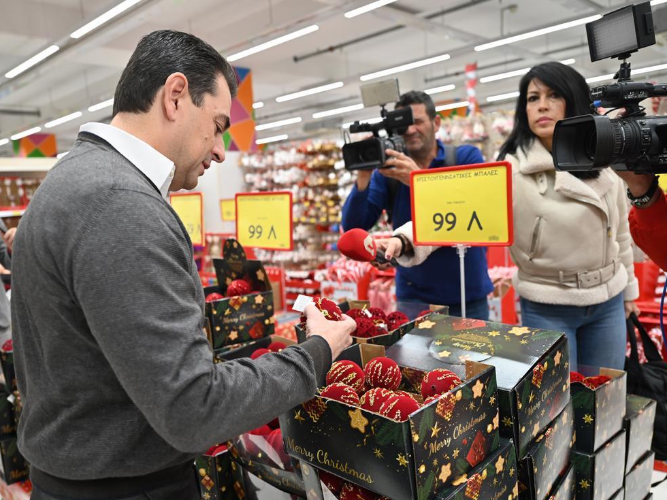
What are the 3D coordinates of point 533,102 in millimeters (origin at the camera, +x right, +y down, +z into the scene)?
(704, -519, 1856)

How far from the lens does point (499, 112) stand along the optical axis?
18.0 feet

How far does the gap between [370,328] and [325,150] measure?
17.1 ft

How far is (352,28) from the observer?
958cm

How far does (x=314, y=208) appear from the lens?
21.9 feet

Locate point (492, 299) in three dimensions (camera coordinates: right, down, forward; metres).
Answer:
(0.96, 0.30, 3.20)

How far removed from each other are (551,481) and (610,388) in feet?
0.88

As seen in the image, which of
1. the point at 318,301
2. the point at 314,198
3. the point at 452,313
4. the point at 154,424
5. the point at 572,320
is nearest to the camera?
the point at 154,424

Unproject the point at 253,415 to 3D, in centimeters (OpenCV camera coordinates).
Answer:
(-12, 25, 80)

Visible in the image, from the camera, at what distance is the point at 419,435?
833 mm

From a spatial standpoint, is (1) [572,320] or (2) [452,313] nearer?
(1) [572,320]

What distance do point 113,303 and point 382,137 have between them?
1.53 meters

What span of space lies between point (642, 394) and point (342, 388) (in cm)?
145

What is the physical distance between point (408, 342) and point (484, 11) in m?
9.47

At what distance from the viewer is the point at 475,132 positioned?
5.48 meters

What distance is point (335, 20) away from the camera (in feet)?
29.7

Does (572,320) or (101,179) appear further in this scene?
(572,320)

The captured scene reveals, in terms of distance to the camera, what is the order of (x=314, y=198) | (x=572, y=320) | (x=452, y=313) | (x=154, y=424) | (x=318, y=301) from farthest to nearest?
(x=314, y=198)
(x=452, y=313)
(x=572, y=320)
(x=318, y=301)
(x=154, y=424)

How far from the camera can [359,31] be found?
9.85m

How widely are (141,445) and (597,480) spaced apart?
102 centimetres

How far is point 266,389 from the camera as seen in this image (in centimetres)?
81

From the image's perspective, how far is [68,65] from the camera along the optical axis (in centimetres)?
1130

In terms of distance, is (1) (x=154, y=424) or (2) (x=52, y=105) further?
(2) (x=52, y=105)
